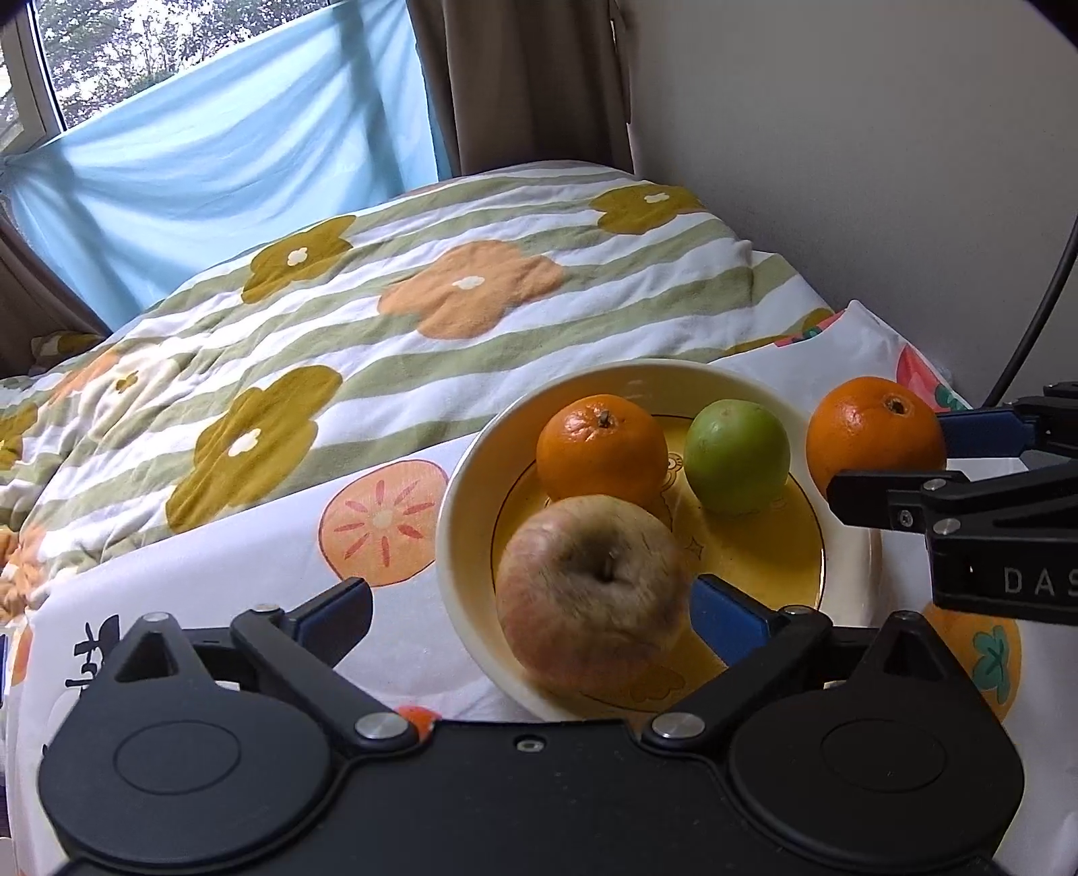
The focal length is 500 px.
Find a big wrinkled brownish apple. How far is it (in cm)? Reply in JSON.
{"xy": [593, 579], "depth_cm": 15.9}
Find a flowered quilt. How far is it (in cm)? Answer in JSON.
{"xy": [364, 339], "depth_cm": 68.6}
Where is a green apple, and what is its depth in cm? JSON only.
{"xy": [735, 442], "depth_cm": 20.9}
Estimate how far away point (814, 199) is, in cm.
70.7
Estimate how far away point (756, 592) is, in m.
0.206
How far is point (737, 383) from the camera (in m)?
0.250
